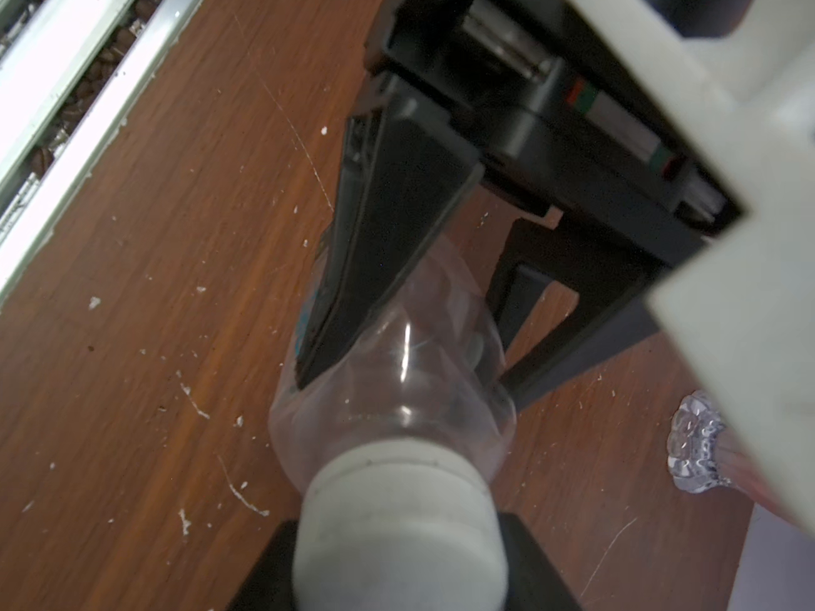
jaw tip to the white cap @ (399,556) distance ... 0.02m.
